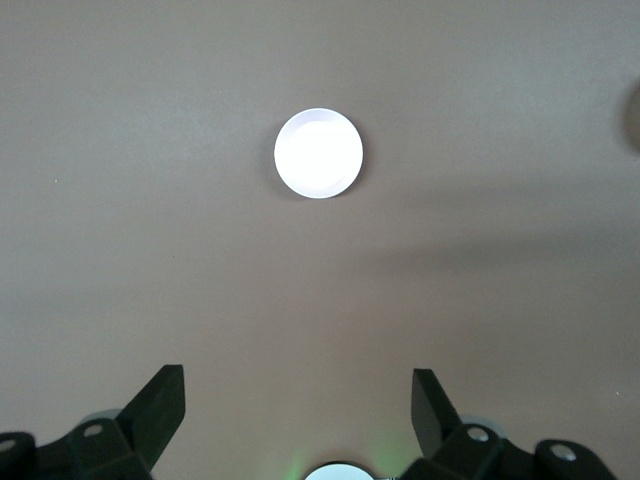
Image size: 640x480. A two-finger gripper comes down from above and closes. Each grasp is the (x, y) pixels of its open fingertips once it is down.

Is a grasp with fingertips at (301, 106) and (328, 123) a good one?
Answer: No

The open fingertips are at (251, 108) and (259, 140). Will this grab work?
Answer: No

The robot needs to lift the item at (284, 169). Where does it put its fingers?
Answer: [[270, 141], [298, 142]]

